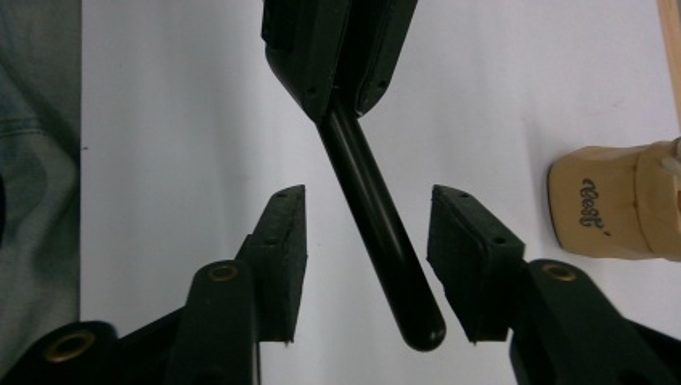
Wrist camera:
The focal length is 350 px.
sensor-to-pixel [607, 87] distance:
0.31 m
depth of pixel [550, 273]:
0.07 m
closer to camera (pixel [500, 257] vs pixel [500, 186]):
pixel [500, 257]
